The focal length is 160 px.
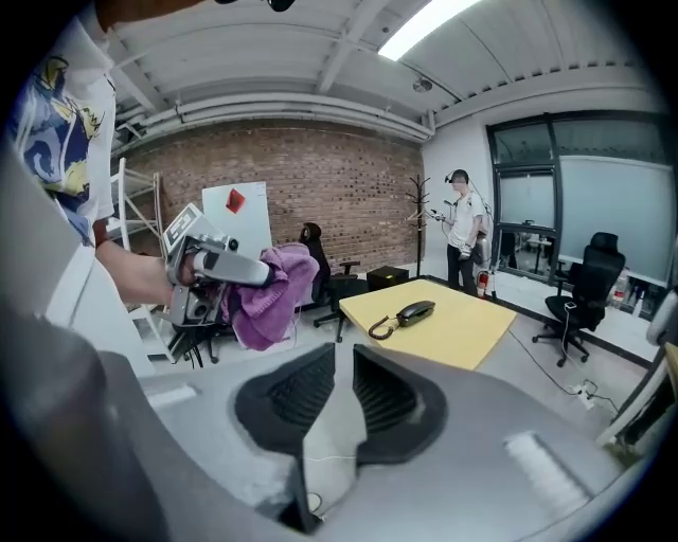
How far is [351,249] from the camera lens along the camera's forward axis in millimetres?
2122

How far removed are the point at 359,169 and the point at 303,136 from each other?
82.1 centimetres

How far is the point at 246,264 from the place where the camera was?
0.474 feet

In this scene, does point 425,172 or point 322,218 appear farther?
point 425,172

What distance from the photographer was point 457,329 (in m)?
0.46

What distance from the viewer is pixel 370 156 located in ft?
6.30

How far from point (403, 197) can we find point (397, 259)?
99.3 centimetres

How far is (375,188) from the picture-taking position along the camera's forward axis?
2.07 m

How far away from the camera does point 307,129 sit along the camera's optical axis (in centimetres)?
154.1

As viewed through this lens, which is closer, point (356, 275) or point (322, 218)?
point (356, 275)

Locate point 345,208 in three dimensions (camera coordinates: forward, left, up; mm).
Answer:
(1963, -26, 735)

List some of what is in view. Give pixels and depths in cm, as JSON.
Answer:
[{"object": "table", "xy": [457, 333], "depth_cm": 43.8}, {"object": "telephone", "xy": [415, 312], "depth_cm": 49.4}]

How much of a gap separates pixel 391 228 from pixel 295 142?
173.2 centimetres

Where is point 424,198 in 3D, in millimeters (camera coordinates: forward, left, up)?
(2456, -1383, 1156)

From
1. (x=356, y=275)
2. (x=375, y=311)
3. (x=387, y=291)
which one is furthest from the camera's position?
(x=356, y=275)

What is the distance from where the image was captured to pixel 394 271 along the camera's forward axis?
184.1 cm

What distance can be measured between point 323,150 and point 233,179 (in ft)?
3.56

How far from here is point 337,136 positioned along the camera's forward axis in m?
1.69
